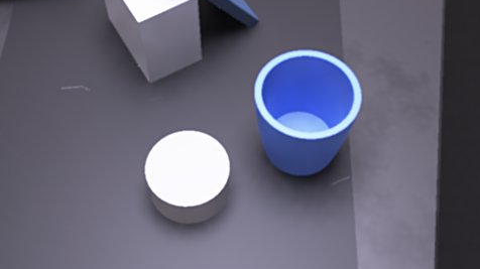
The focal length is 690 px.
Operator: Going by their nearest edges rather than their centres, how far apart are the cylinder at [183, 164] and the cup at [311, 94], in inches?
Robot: 0.8
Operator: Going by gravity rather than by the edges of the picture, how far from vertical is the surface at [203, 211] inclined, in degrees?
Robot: 0
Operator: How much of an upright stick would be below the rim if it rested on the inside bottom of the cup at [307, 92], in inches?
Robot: 1.8
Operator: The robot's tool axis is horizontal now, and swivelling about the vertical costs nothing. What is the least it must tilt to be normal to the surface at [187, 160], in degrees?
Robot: 90
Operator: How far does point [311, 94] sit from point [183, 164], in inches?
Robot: 3.1
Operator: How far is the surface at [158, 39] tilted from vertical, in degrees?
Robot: 0
